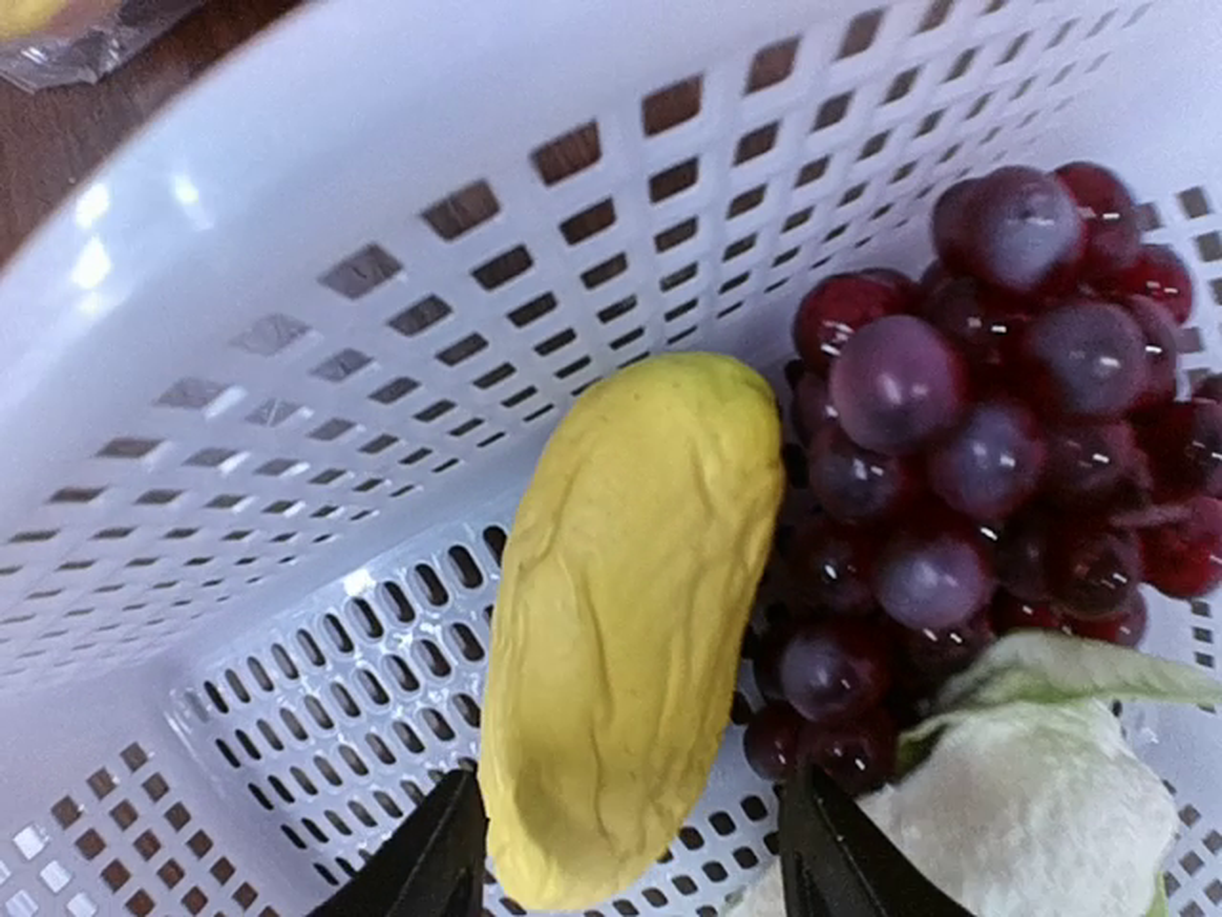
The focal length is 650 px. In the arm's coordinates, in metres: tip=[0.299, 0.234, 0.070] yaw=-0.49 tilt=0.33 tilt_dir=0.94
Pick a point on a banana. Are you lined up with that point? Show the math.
Banana: pixel (632, 610)
Spot straight below the gripper: (628, 767)
Offset right in the picture ≈ 0.002 m
Offset up in the picture ≈ 0.028 m
Picture right, in the arm's axes = (cos(yaw), sin(yaw)) = (cos(-0.49), sin(-0.49)) = (0.882, -0.471)
Picture up, in the arm's axes = (-sin(yaw), cos(yaw)) = (0.471, 0.882)
Move = offset right × picture right + offset up × picture up = 0.002 × (0.882, -0.471) + 0.028 × (0.471, 0.882) = (0.015, 0.024) m
Goal = tip + move = (0.299, 0.234) + (0.015, 0.024) = (0.314, 0.258) m
Length of the move = √(0.015² + 0.024²) = 0.028 m
Lined up (within 0.02 m)? 0.028 ≥ 0.02, so no
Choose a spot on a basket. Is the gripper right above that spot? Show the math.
Basket: pixel (384, 289)
Spot straight below the gripper: (628, 767)
Offset right in the picture ≈ -0.023 m
Offset up in the picture ≈ 0.073 m
Picture right, in the arm's axes = (cos(yaw), sin(yaw)) = (cos(-0.49), sin(-0.49)) = (0.882, -0.471)
Picture up, in the arm's axes = (-sin(yaw), cos(yaw)) = (0.471, 0.882)
Move = offset right × picture right + offset up × picture up = -0.023 × (0.882, -0.471) + 0.073 × (0.471, 0.882) = (0.014, 0.075) m
Goal = tip + move = (0.299, 0.234) + (0.014, 0.075) = (0.313, 0.309) m
Length of the move = √(0.014² + 0.075²) = 0.076 m
Lined up (within 0.02 m)? 0.076 ≥ 0.02, so no
